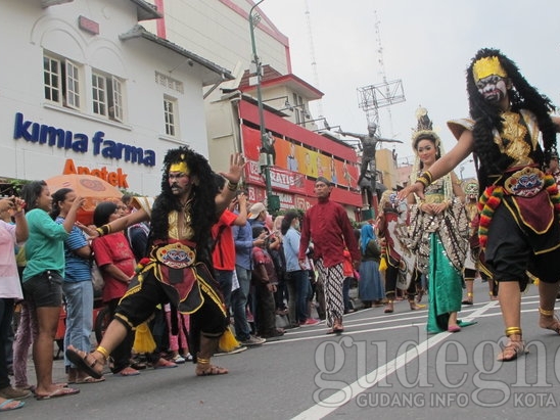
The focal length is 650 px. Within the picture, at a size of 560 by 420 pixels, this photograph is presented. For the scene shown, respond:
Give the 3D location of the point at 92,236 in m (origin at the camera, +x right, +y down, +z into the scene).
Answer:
(-1.59, 0.23, 5.50)

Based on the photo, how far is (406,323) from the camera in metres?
7.75

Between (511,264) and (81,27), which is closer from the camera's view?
(511,264)

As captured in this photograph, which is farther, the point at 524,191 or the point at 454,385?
the point at 524,191

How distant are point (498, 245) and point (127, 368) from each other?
12.9ft

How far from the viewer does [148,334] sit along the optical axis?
5.62 metres

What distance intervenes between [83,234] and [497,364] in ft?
13.5

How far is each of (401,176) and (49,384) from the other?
67.5 meters

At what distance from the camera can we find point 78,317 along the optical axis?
6122 millimetres

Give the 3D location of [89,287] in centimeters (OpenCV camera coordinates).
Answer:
(-184, 75, 626)

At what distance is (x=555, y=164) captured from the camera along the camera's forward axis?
5641 millimetres

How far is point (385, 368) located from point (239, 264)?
3.89 m

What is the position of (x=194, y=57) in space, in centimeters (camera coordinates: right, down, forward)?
(-271, -483, 2050)

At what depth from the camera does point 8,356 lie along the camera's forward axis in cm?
616

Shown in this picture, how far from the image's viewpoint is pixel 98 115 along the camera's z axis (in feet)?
55.4

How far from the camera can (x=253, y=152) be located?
27.3 meters

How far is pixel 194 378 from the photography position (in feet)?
18.0

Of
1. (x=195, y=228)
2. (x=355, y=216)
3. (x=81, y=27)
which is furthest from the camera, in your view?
(x=355, y=216)

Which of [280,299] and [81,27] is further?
[81,27]

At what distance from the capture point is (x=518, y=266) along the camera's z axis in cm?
452

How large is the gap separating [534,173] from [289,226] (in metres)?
6.50

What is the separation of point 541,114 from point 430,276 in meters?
2.05

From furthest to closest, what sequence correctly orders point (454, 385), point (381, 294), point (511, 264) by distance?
point (381, 294) > point (511, 264) > point (454, 385)
